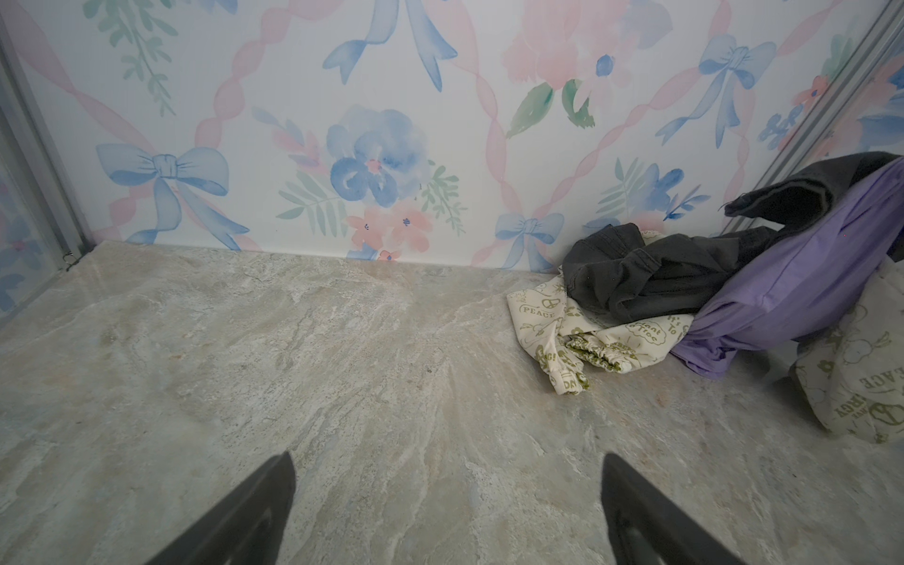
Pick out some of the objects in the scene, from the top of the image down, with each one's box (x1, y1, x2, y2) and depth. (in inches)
- dark gray cloth: [562, 224, 775, 323]; 19.4 in
- cream printed cloth: [507, 274, 693, 395]; 17.8 in

